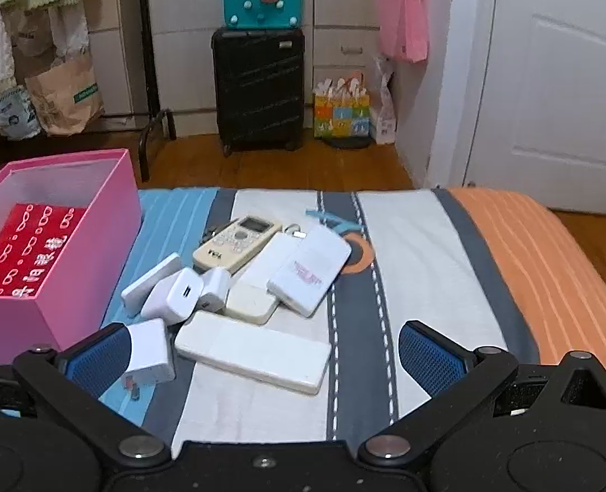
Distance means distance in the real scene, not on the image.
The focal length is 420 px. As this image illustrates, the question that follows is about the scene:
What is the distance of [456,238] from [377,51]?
1477 mm

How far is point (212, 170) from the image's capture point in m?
1.601

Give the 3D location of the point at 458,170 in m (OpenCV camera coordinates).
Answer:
(0.553, -0.262, 1.390)

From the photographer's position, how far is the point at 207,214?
578mm

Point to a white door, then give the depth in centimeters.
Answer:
(571, 40), 105.5 centimeters

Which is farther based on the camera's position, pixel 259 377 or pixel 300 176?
pixel 300 176

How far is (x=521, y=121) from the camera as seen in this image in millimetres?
1253

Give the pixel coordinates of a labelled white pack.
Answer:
[308,269]

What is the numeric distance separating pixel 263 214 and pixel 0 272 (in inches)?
14.37

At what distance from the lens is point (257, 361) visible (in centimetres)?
36.1

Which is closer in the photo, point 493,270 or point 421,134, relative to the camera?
point 493,270

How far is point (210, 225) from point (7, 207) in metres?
0.308

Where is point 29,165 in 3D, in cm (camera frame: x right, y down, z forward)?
(-38.7, -11.4, 49.5)

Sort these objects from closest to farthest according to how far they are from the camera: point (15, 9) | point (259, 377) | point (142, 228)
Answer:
point (259, 377) < point (142, 228) < point (15, 9)

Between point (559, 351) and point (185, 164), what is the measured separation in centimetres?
153.2

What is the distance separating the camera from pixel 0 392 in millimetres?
69

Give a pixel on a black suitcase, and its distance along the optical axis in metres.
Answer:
(258, 89), 1.560 metres

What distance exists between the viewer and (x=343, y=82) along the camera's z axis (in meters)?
1.741

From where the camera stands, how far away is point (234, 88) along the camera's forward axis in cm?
154.4

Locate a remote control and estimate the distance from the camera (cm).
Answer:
[237,240], 50.3 cm

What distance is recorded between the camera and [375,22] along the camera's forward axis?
1638mm
